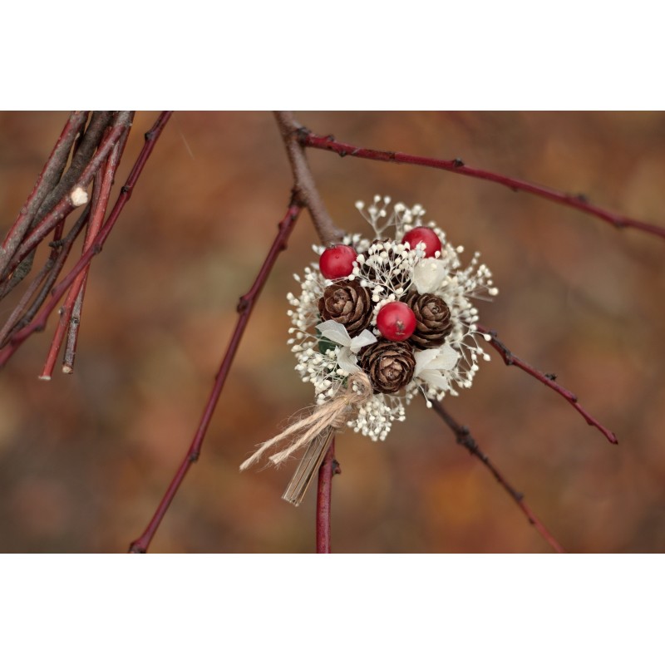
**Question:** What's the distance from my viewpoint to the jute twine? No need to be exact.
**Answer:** Approx. 296 mm

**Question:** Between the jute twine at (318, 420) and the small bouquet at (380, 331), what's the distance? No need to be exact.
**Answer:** Approx. 33 mm

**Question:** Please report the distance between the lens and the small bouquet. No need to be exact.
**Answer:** Approx. 293 mm

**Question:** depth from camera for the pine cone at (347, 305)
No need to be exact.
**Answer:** Approx. 292 mm

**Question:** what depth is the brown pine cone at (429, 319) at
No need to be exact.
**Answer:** Approx. 292 mm

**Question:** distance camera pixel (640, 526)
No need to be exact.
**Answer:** Approx. 393 mm

